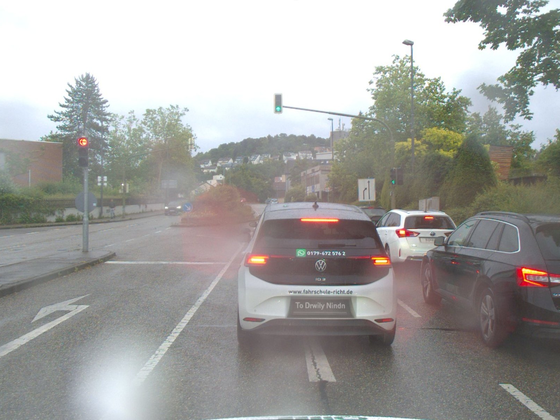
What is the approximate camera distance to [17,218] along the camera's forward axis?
41.5 meters

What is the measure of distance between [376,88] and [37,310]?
51512mm

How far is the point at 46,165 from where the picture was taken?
78.3 metres

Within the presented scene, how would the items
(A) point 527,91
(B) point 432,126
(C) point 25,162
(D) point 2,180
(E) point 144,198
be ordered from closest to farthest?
(A) point 527,91 < (D) point 2,180 < (B) point 432,126 < (E) point 144,198 < (C) point 25,162

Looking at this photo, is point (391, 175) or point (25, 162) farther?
point (25, 162)

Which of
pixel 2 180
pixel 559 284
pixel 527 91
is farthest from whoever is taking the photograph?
pixel 2 180

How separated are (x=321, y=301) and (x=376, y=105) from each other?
5308cm

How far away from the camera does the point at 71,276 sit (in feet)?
39.7

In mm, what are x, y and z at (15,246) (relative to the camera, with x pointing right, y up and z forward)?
(-9949, -1299, 21497)

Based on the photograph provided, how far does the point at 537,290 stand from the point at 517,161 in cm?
7481

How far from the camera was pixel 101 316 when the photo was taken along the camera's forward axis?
7.87 metres

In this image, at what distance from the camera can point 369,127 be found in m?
58.3

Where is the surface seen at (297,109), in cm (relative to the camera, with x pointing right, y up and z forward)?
(92, 499, 2939)

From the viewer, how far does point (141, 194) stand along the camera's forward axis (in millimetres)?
71287

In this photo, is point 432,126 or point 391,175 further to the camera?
point 432,126

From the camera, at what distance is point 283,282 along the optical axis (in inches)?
229

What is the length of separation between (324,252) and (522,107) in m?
11.9

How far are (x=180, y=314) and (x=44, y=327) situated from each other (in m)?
1.74

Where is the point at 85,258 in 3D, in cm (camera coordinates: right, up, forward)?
(-524, -123, 1536)

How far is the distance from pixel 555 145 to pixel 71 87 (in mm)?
70653

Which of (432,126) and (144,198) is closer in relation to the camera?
(432,126)

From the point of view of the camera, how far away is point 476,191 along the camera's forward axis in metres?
25.3

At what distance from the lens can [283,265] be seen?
5.81 metres
